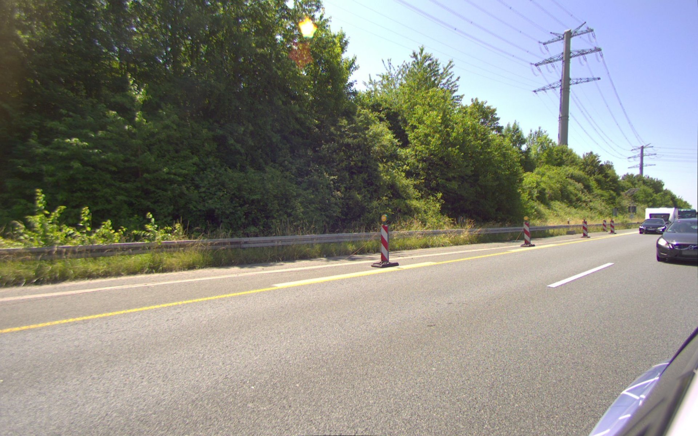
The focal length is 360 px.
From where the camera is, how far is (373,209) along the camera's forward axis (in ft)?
58.5

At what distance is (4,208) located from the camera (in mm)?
11550

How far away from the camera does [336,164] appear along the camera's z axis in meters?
18.8

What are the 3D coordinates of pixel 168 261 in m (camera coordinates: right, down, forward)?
(-4.72, 1.23, 9.67)

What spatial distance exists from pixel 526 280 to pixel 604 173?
72.1 m

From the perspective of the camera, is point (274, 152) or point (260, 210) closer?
point (260, 210)

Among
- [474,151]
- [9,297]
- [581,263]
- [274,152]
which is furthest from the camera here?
[474,151]

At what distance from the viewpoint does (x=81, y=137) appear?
41.1 feet

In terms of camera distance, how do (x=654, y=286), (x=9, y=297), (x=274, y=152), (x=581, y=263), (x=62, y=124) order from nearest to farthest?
(x=9, y=297) → (x=654, y=286) → (x=581, y=263) → (x=62, y=124) → (x=274, y=152)

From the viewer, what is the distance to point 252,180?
14484 mm

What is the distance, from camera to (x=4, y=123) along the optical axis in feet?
39.0

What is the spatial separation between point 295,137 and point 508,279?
1455 cm

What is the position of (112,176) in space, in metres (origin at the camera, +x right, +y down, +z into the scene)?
(-8.06, -1.25, 12.54)

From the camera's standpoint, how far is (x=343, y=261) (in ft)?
38.6

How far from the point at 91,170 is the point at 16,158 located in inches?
110

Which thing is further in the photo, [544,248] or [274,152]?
[274,152]

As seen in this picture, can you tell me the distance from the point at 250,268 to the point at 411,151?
15.7 metres

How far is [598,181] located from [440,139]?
51130 millimetres

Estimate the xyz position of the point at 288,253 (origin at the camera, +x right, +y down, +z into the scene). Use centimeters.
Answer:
(-189, 127, 1213)

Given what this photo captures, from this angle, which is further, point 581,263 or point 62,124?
point 62,124

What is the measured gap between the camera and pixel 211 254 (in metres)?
10.8

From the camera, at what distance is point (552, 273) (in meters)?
9.19

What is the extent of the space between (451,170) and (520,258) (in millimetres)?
12259
